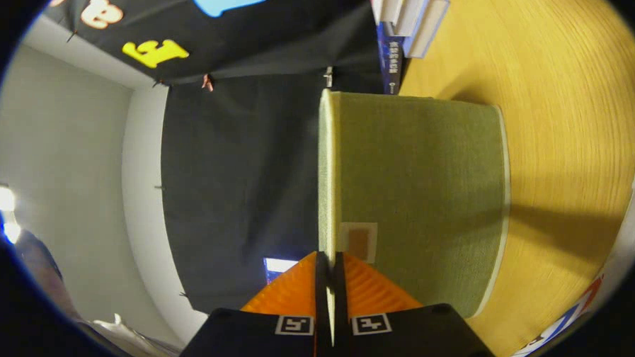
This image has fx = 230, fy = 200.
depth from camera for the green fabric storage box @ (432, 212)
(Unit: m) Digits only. 0.15
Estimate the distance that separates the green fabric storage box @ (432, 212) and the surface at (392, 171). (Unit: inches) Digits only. 2
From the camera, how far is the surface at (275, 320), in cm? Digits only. 7
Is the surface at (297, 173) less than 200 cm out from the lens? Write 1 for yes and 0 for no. 1
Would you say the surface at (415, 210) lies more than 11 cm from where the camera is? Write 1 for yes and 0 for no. 1
